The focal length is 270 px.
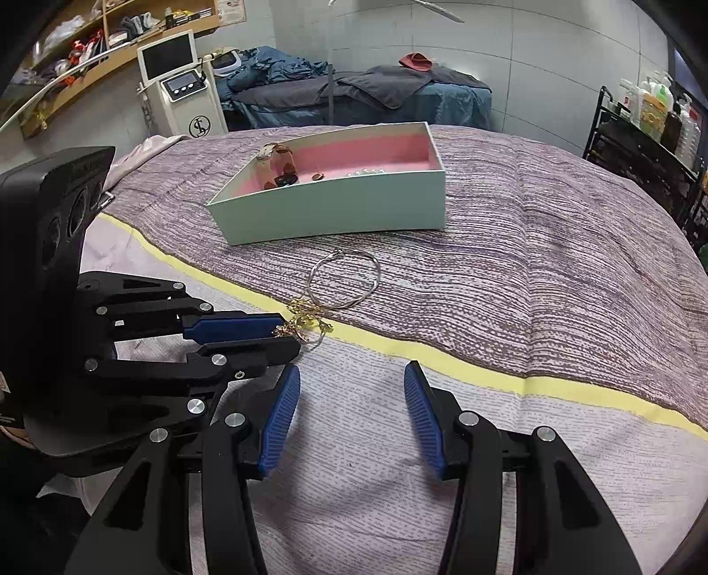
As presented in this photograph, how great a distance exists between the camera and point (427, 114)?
0.704 metres

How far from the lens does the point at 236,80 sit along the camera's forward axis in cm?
127.5

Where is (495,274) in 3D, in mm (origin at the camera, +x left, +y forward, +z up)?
(-91, 157, 15)

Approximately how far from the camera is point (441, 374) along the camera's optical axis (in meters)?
0.125

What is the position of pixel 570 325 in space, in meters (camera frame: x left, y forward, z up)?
(-0.125, 0.119, -0.016)

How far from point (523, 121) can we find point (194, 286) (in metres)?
1.391

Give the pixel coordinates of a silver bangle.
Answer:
[345, 279]

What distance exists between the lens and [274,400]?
3.25 inches

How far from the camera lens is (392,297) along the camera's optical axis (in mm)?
165

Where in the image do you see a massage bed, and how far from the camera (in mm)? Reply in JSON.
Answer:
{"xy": [354, 93], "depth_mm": 705}

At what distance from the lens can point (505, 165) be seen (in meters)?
0.249

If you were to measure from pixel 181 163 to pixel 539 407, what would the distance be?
680 mm

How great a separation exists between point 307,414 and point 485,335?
0.101 metres

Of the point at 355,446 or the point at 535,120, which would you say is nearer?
the point at 355,446

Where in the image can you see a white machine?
(182, 84)

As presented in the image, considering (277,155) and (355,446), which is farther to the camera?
(277,155)

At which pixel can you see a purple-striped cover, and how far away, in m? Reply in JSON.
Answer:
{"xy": [531, 266], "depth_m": 0.160}

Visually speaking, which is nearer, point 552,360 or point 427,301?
point 552,360

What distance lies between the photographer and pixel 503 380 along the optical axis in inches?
4.55

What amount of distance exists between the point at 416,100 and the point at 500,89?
0.628m

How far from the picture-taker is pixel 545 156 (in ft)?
0.910
